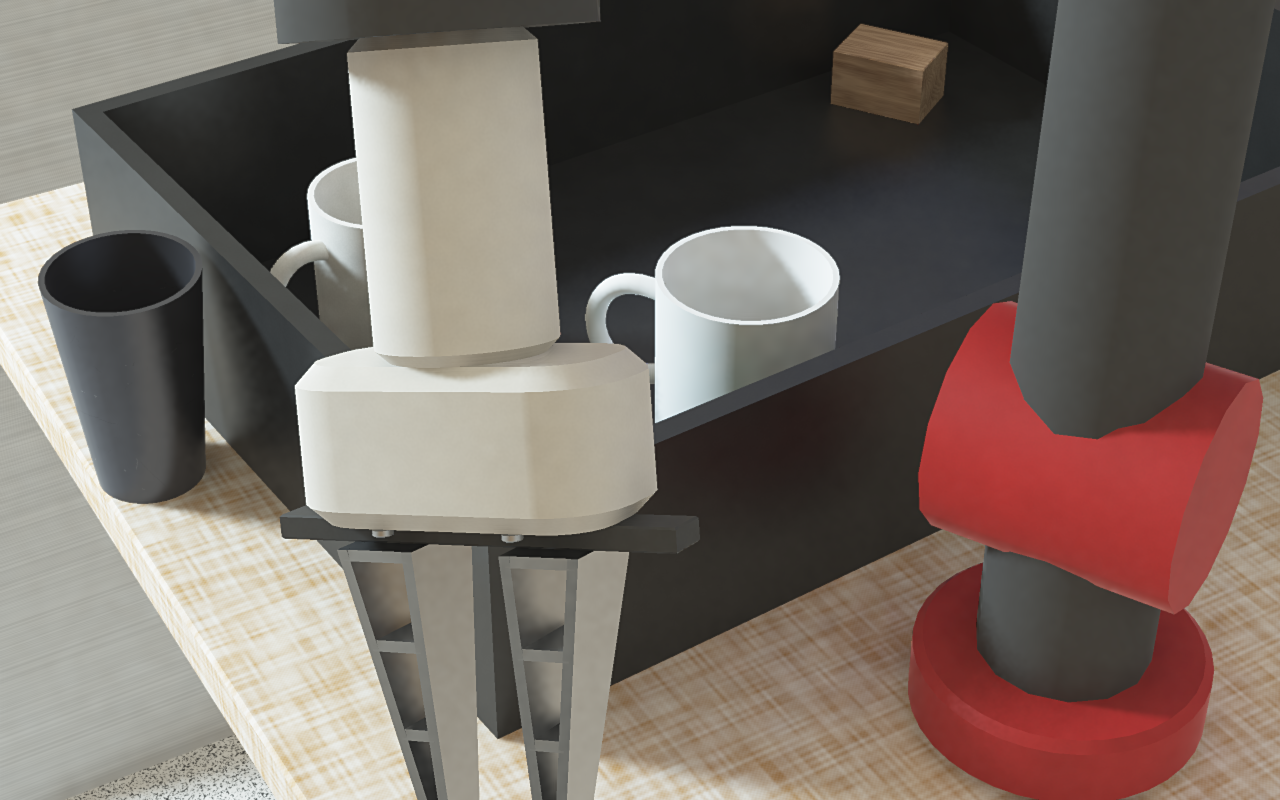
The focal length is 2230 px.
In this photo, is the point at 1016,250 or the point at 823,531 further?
the point at 1016,250

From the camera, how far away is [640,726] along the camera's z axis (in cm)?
93.8

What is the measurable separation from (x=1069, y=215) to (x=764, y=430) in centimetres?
19.4

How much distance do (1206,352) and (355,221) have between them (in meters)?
0.472

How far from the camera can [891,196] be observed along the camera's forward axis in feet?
4.228

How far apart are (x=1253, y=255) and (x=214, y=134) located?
533 millimetres

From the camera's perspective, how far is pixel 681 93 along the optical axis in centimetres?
135.1

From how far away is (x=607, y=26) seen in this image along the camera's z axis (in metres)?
1.291

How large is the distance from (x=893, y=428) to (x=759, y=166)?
14.43 inches

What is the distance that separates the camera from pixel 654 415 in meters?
1.113

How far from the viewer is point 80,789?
1.991 m

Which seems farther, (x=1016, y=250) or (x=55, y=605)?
(x=55, y=605)

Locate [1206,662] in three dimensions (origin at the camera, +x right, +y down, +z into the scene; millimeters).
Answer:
(233, 108, 919)

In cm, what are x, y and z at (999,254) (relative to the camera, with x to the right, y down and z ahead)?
(19.9, -8.1, 123.7)

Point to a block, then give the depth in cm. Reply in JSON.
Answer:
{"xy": [889, 73], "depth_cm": 134.9}

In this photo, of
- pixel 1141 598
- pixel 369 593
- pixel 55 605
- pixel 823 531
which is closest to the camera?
pixel 369 593

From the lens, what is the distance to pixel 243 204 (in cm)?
120.4

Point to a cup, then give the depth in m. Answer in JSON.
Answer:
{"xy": [133, 357], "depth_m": 1.002}

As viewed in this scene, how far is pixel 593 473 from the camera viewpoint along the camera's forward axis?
19.25 inches
